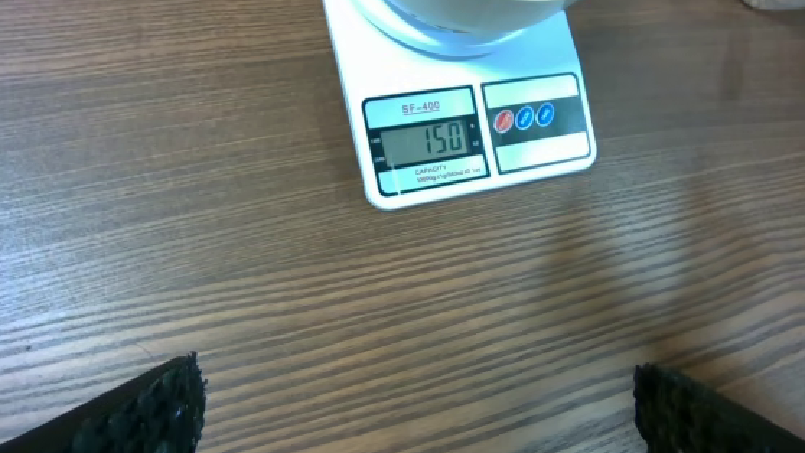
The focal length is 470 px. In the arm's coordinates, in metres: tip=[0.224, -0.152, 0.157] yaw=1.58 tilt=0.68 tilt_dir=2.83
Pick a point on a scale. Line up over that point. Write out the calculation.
Scale: pixel (423, 137)
Spot straight below the gripper: (354, 338)
Error right in the picture ≈ 0.033 m
Error up in the picture ≈ 0.111 m
Picture right, in the arm's axes = (cos(yaw), sin(yaw)) = (cos(1.58), sin(1.58)) = (-0.009, 1.000)
Picture up, in the arm's axes = (-sin(yaw), cos(yaw)) = (-1.000, -0.009)
Move = error right × picture right + error up × picture up = 0.033 × (-0.009, 1.000) + 0.111 × (-1.000, -0.009) = (-0.111, 0.032) m
Goal = tip + move = (0.224, -0.152) + (-0.111, 0.032) = (0.113, -0.120) m
Distance to move = √((-0.111)² + 0.032²) = 0.116 m
Lined up to begin with (within 0.02 m)? 0.116 ≥ 0.02, so no
